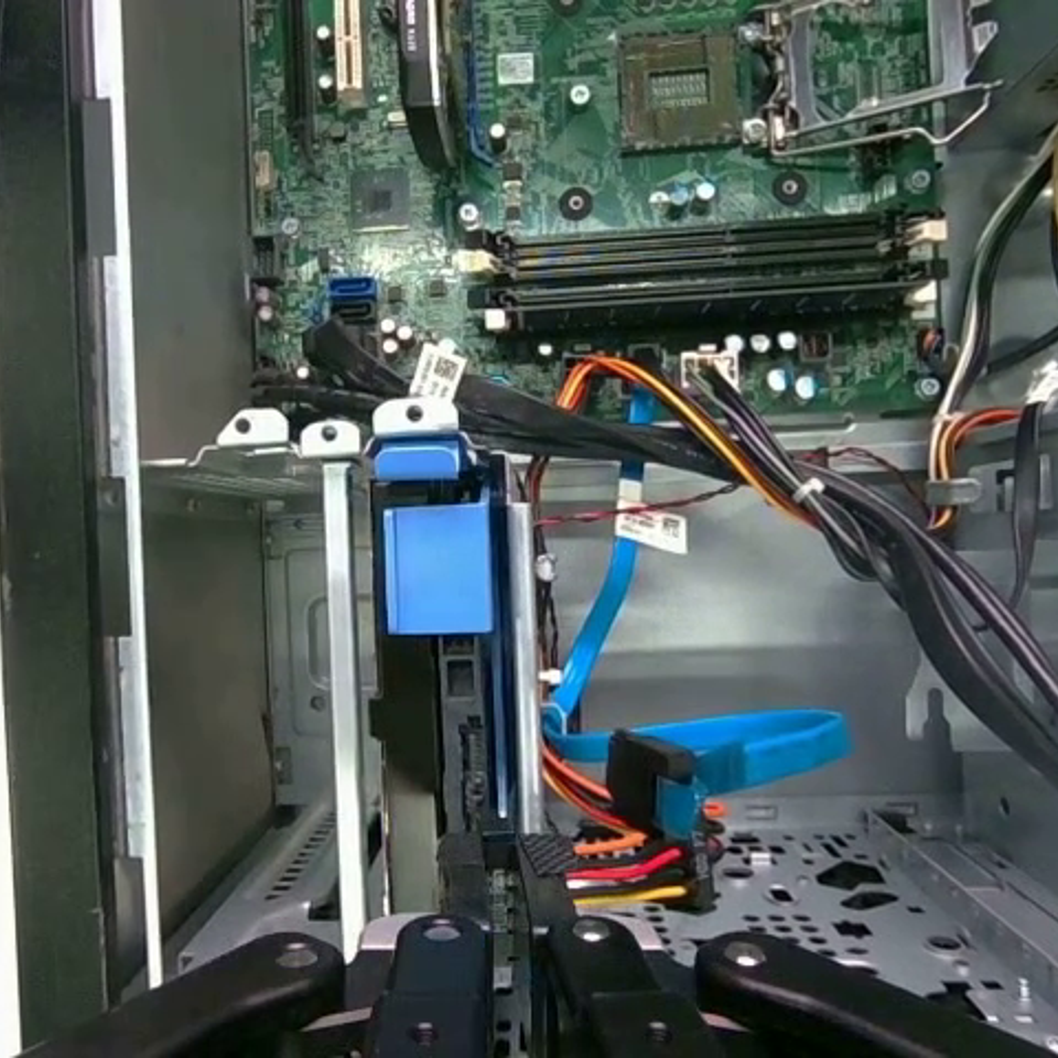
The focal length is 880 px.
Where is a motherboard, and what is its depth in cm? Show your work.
Location: (541, 186)
Edge pixels: (252, 208), (935, 208)
Apparent size = 935 - 252 = 683 px
Actual size ~ 24.3 cm
Distance = focal length * actual size / apparent size = 880 * 24.3 / 683 = 31.3 cm
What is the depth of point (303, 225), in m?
0.32
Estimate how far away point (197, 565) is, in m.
0.26
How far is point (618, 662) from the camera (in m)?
0.33
